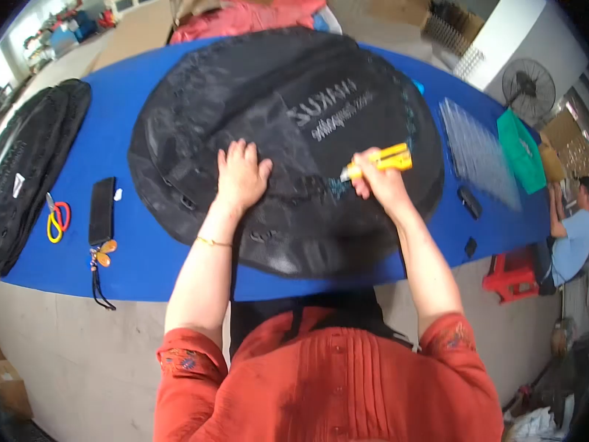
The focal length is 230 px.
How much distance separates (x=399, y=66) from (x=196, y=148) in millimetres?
809

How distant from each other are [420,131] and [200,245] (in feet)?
2.141

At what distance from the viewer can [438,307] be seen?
311 millimetres

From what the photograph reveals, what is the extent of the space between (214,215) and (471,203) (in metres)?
0.676

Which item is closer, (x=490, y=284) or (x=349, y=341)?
(x=349, y=341)

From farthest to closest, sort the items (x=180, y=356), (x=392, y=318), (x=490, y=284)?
(x=490, y=284)
(x=392, y=318)
(x=180, y=356)

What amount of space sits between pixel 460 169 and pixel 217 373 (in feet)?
2.515

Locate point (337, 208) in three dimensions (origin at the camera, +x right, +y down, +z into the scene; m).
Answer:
(0.084, -0.025, 0.437)

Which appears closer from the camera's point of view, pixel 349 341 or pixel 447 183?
pixel 349 341

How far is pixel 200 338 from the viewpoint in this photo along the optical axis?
28.7 centimetres

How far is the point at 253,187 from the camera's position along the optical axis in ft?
1.278

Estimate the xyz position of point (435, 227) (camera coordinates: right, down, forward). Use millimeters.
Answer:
(350, 13, 480)

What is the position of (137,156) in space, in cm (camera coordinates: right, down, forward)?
(-37.3, -16.0, 42.7)

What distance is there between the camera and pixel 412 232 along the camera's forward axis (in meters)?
0.354

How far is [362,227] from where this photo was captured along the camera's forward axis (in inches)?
17.30

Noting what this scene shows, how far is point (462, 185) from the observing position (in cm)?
52.5

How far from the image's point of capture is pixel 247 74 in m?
0.561

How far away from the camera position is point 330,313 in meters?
0.419

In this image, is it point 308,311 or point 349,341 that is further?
point 308,311

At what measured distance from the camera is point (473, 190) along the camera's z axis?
52.9cm

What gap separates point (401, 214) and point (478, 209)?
41.1cm

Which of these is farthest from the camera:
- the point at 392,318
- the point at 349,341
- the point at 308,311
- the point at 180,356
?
the point at 392,318

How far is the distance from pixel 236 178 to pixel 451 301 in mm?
439
